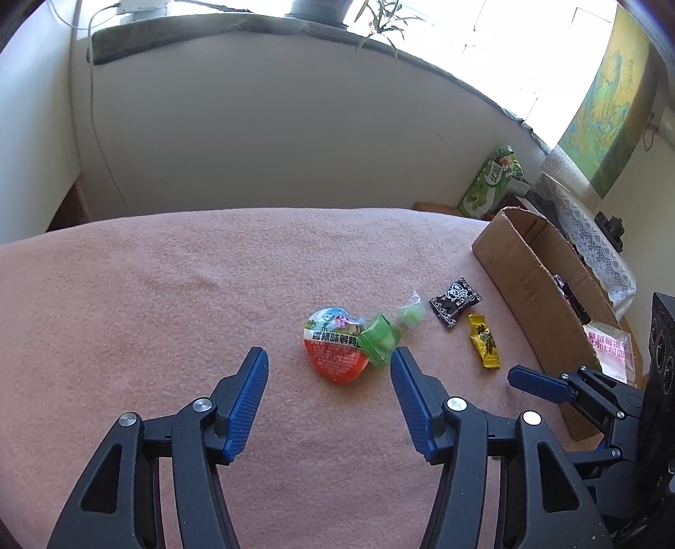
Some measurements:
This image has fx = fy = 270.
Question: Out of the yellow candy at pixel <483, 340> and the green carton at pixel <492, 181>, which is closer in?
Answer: the yellow candy

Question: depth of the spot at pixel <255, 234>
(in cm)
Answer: 19.8cm

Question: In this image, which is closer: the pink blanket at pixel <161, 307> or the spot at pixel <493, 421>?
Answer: the spot at pixel <493, 421>

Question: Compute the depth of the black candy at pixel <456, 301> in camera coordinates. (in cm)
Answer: 20.4cm

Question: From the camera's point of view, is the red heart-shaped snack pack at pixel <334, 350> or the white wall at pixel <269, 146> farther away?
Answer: the white wall

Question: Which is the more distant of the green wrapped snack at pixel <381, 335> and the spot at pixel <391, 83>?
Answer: the spot at pixel <391, 83>

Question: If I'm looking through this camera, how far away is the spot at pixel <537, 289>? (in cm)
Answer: 19.8cm

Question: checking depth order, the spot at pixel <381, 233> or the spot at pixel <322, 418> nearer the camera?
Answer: the spot at pixel <322, 418>

